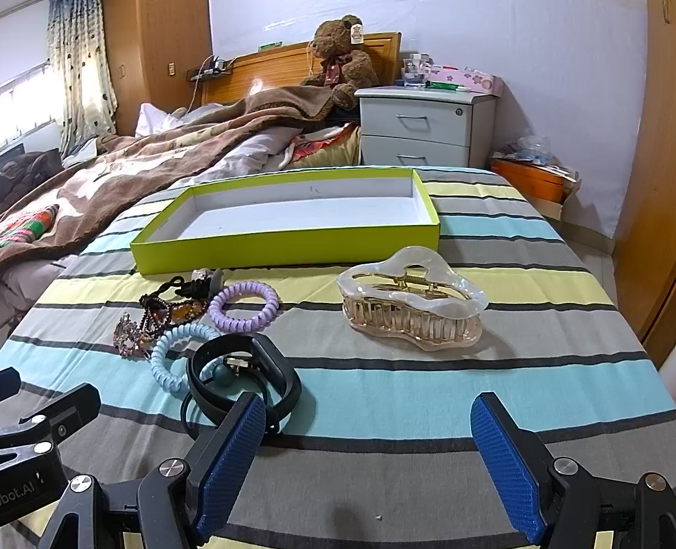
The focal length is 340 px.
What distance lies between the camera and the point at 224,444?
3.17 inches

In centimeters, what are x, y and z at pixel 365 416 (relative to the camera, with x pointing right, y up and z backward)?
(1.3, -7.1, -16.0)

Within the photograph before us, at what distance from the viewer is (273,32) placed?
1.632 meters

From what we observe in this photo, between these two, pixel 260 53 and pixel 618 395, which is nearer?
pixel 618 395

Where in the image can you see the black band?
(255, 372)

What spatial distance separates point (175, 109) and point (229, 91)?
38.9 cm

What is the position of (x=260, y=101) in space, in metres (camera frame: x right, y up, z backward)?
(-0.317, 0.693, -1.210)

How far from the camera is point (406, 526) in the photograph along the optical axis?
0.111m

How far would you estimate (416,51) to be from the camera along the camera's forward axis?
1.272 meters

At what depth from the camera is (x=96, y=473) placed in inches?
5.14

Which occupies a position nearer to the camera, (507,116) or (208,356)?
(208,356)

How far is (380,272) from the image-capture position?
21.6 centimetres

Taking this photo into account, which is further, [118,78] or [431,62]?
[118,78]

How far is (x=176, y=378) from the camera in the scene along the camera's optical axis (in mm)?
179

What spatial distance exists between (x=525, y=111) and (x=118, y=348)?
149.9cm

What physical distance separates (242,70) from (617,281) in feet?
7.314

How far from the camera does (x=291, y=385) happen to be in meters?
0.164

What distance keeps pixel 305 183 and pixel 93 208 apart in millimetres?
619
